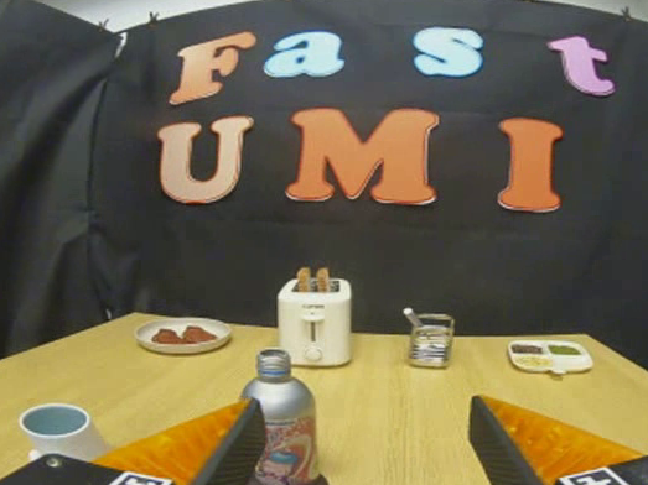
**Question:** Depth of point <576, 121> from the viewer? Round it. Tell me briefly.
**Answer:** 34 inches, roughly.

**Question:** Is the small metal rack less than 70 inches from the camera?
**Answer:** Yep

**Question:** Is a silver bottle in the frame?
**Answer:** Yep

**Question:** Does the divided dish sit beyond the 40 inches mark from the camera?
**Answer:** Nope

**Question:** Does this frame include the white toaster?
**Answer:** Yep

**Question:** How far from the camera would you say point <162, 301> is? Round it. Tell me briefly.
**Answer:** It's 45 inches away.

